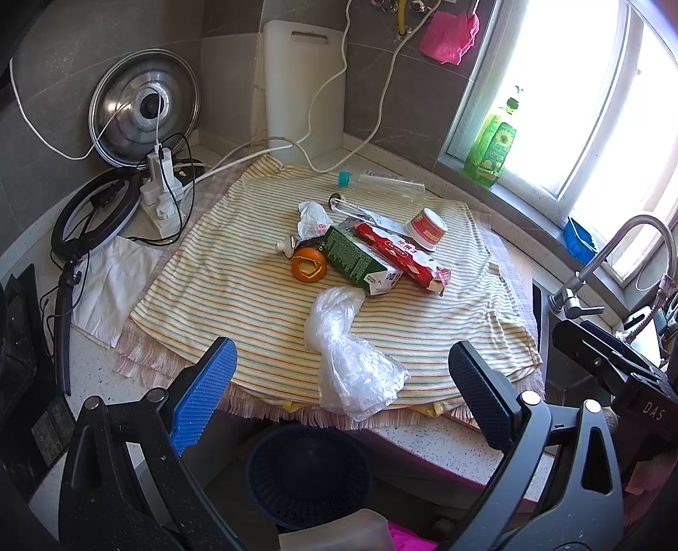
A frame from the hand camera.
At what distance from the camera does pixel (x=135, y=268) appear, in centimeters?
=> 32
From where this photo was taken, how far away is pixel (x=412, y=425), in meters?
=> 0.26
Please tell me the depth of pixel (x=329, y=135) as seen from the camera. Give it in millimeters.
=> 639
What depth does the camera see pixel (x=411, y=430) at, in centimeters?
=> 26
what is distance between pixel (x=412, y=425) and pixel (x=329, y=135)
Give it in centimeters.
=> 67
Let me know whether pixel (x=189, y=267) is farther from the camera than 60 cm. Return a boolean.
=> false
